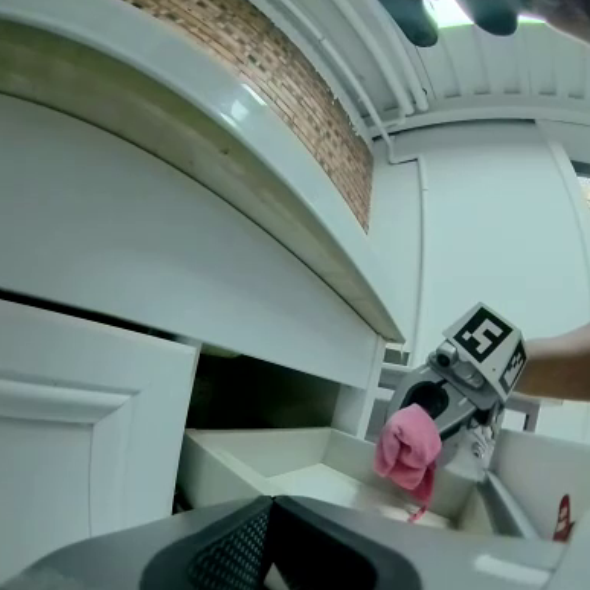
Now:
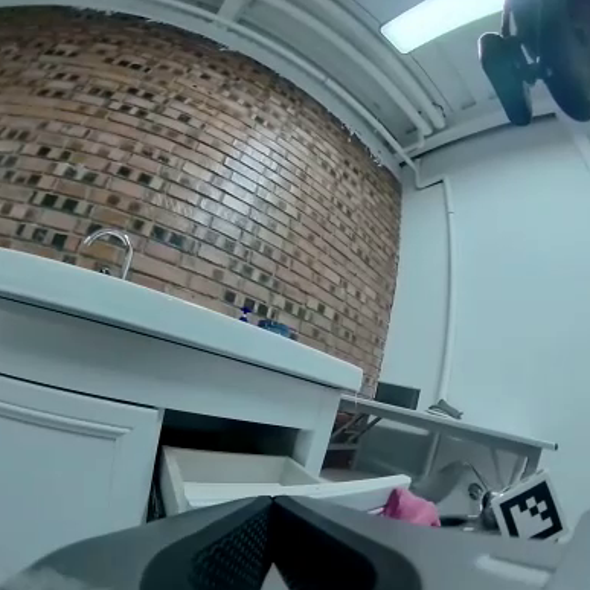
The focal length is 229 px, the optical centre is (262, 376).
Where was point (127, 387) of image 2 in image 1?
[128, 283]
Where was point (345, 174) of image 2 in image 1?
[327, 133]
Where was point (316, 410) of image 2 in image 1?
[368, 364]
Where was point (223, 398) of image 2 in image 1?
[298, 334]
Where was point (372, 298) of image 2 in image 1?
hidden
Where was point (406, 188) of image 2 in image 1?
[378, 161]
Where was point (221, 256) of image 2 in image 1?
hidden
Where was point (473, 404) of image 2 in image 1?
hidden
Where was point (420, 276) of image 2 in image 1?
[390, 247]
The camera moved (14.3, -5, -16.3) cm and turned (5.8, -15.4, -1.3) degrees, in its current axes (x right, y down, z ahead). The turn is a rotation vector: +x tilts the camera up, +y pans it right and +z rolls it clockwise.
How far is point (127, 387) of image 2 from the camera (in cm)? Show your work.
Match in image 1: (128, 283)
Lens distortion: too large to triangulate
Depth by eye ≈ 27.8 cm
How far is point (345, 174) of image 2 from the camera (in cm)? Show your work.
Match in image 1: (327, 133)
Lens distortion: too large to triangulate
Depth by eye ≈ 102.5 cm
